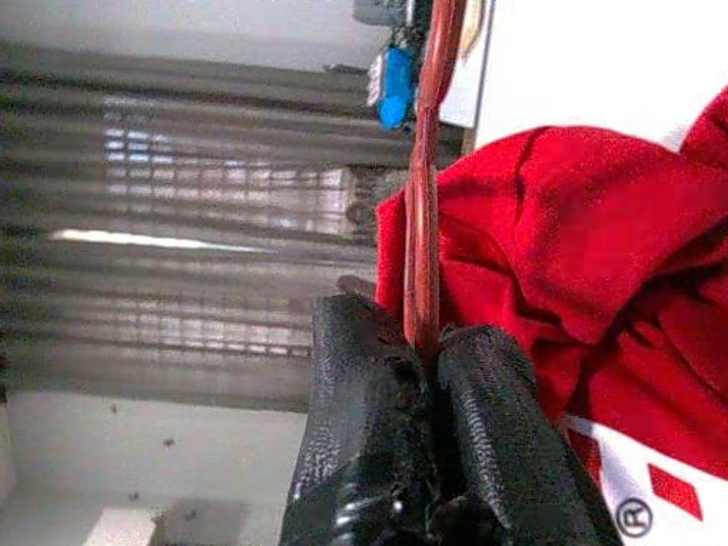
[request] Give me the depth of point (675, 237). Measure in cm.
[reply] 18.2 cm.
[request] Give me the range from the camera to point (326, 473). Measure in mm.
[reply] 60 mm.
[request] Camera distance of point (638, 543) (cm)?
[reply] 20.6 cm.
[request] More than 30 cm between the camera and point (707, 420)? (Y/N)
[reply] N.
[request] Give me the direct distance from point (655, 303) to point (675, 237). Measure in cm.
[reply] 3.3 cm.
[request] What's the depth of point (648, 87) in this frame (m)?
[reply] 0.298 m.
